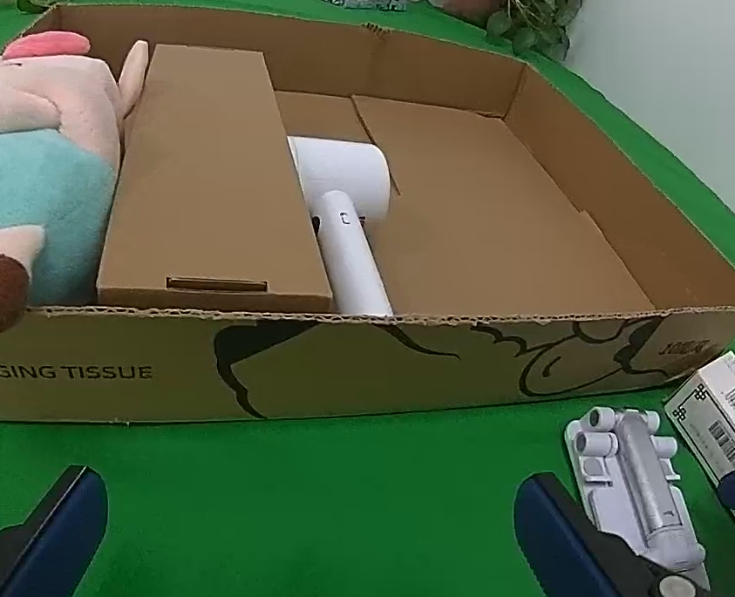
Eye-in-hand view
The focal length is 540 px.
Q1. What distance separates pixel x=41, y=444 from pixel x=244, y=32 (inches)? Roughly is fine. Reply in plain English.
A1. The distance from pixel x=41, y=444 to pixel x=244, y=32 is 15 inches.

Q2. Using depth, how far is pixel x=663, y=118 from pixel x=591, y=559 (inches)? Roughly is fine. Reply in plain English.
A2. distance from pixel x=663, y=118 to pixel x=591, y=559 is roughly 39 inches

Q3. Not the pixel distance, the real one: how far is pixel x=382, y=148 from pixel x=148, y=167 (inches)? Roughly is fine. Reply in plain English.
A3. The segment joining pixel x=382, y=148 and pixel x=148, y=167 has a length of 10 inches.

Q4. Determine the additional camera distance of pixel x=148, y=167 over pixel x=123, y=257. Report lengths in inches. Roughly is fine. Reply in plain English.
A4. With pixel x=123, y=257 set to zero depth, pixel x=148, y=167 sits at 2 inches.

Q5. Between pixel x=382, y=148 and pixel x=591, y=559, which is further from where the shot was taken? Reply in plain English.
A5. Depth comparison of pixel x=591, y=559 and pixel x=382, y=148: the farther is pixel x=382, y=148.

